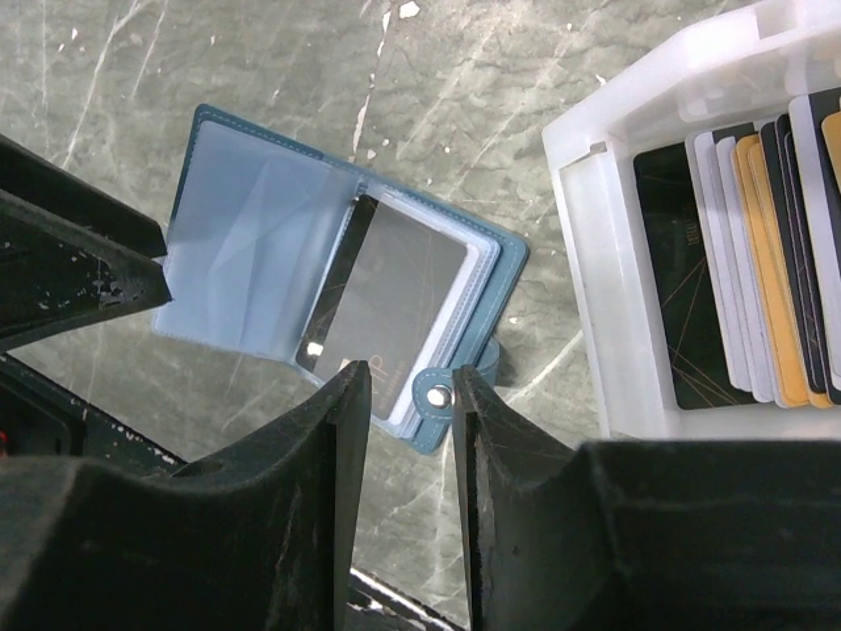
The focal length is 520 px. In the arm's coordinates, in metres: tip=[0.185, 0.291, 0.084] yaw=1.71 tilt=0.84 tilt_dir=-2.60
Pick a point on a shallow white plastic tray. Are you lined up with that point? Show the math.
Shallow white plastic tray: at (731, 69)
Spot straight below the gripper: (489, 334)
Gap right in the image ≈ 0.075 m
Gap up in the image ≈ 0.075 m
Image right, in the arm's axes = (cos(yaw), sin(yaw)) = (cos(1.71), sin(1.71)) = (-0.139, 0.990)
Image up, in the arm's axes = (-sin(yaw), cos(yaw)) = (-0.990, -0.139)
Move = gap right × image right + gap up × image up = 0.075 × (-0.139, 0.990) + 0.075 × (-0.990, -0.139) = (-0.085, 0.064) m
New position = tip + move = (0.185, 0.291) + (-0.085, 0.064) = (0.100, 0.355) m
Distance to move = √((-0.085)² + 0.064²) = 0.106 m
Lined up (within 0.02 m)? 0.106 ≥ 0.02, so no
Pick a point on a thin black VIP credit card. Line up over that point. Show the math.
Thin black VIP credit card: at (392, 272)
Spot straight below the gripper: (489, 334)
Gap right in the image ≈ -0.041 m
Gap up in the image ≈ 0.024 m
Image right, in the arm's axes = (cos(yaw), sin(yaw)) = (cos(1.71), sin(1.71)) = (-0.139, 0.990)
Image up, in the arm's axes = (-sin(yaw), cos(yaw)) = (-0.990, -0.139)
Move = gap right × image right + gap up × image up = -0.041 × (-0.139, 0.990) + 0.024 × (-0.990, -0.139) = (-0.018, -0.044) m
New position = tip + move = (0.185, 0.291) + (-0.018, -0.044) = (0.167, 0.247) m
Distance to move = √((-0.018)² + (-0.044)²) = 0.048 m
Lined up to begin with (within 0.02 m)? 0.048 ≥ 0.02, so no
